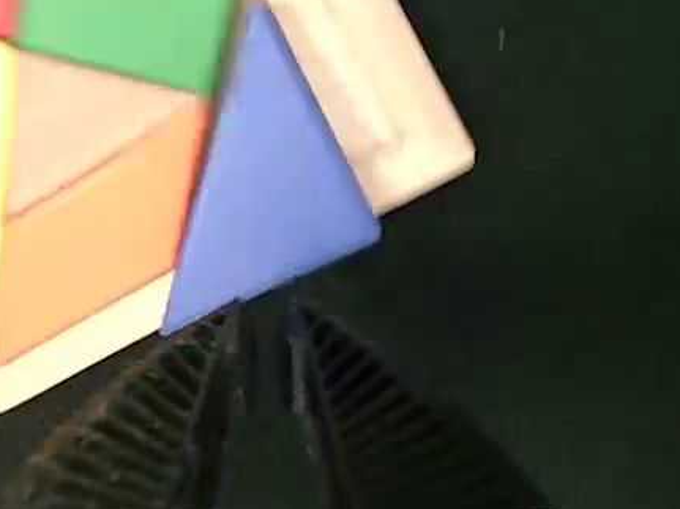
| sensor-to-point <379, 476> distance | 9.1 centimetres |
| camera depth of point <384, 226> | 15.6 centimetres |
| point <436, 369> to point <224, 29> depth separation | 4.1 centimetres |
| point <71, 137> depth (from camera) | 14.2 centimetres |
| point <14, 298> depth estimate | 15.8 centimetres |
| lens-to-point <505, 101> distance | 14.4 centimetres |
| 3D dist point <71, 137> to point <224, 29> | 3.9 centimetres |
